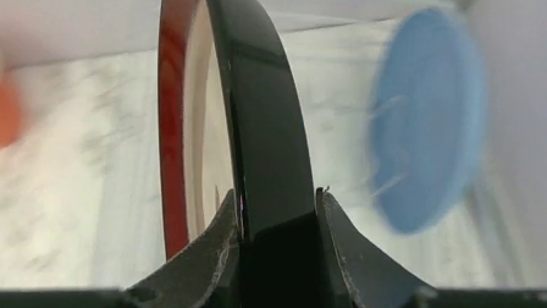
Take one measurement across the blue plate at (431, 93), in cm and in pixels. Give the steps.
Actual span ~ 18.1 cm
Edge pixels: (428, 9), (428, 225)
Span in pixels = 225 - 9 = 216 px
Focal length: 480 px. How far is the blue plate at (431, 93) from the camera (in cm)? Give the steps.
Distance = focal length * actual span / span in pixels = 480 * 18.1 / 216 = 40.2 cm
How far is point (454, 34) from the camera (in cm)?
36.6
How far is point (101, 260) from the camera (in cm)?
44.8
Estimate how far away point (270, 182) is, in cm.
11.4
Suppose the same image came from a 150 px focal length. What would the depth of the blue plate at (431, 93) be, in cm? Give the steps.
Distance = focal length * actual span / span in pixels = 150 * 18.1 / 216 = 12.6 cm
